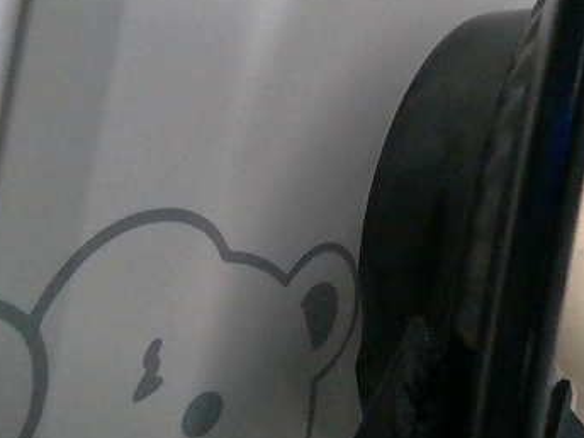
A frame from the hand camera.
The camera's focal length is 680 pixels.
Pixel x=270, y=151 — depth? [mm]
approx. 130 mm
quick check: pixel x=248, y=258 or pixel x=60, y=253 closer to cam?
pixel x=60, y=253
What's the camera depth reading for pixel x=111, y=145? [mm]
approx. 104 mm
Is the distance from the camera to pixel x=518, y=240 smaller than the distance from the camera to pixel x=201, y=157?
yes
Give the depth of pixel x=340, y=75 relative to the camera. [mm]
approx. 141 mm
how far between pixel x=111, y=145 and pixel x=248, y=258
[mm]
approx. 38 mm
